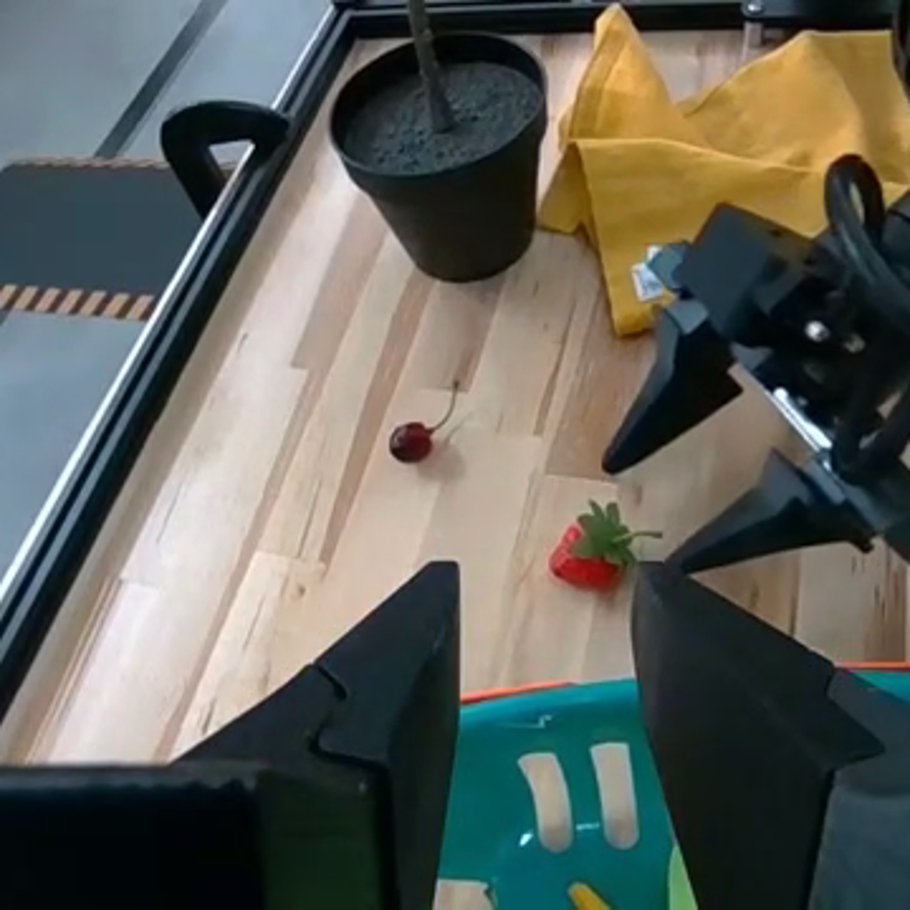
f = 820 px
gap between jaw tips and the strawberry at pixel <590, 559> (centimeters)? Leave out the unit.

26.5

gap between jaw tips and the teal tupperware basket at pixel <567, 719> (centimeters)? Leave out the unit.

16.8

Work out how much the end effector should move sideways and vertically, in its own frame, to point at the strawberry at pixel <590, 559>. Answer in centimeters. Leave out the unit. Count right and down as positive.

3.6, 11.2

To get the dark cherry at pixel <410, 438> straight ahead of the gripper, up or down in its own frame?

down

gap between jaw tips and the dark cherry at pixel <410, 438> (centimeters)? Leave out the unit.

32.2

